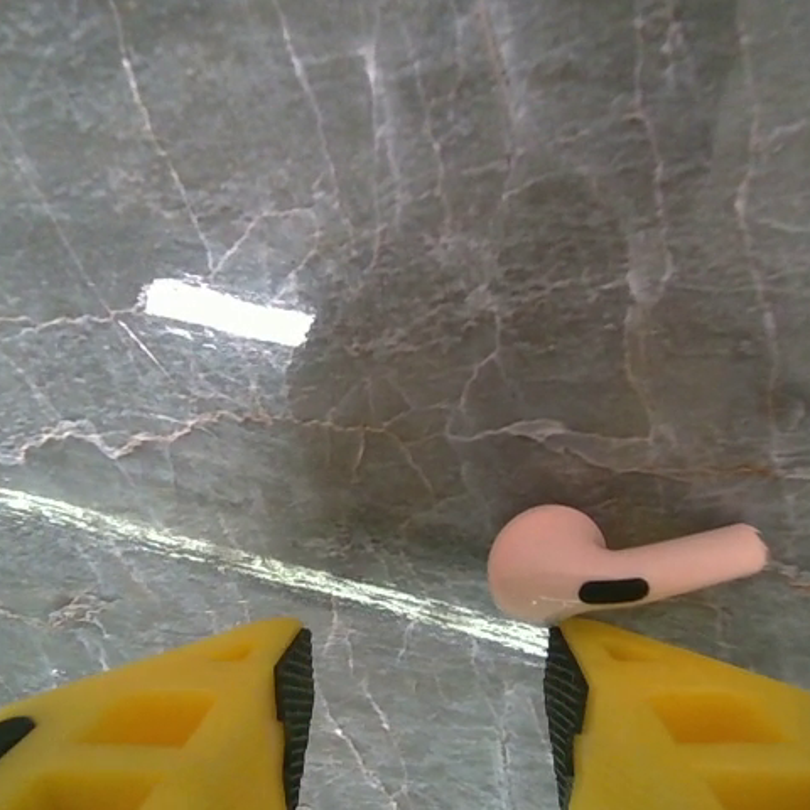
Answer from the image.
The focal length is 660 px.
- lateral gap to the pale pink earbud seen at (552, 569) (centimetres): right 1.4
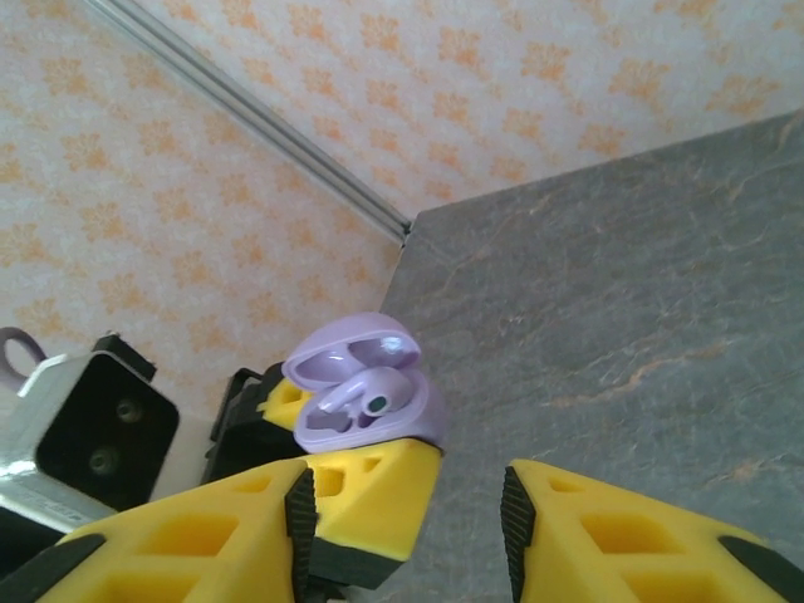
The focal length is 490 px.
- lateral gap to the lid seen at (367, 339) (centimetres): left 1.2
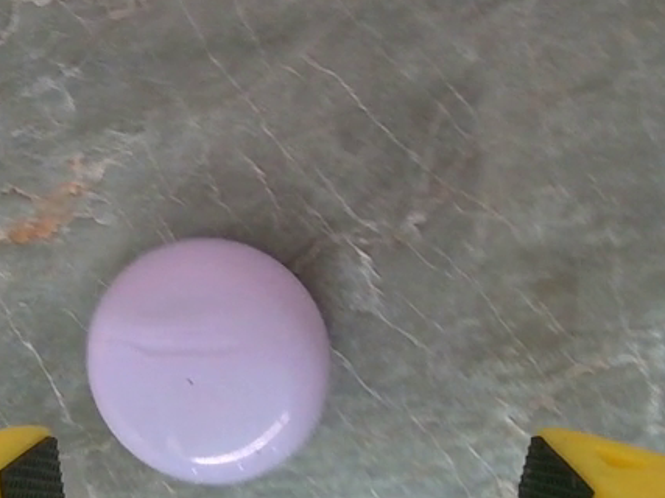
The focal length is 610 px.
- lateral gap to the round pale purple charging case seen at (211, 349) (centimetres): left 1.5
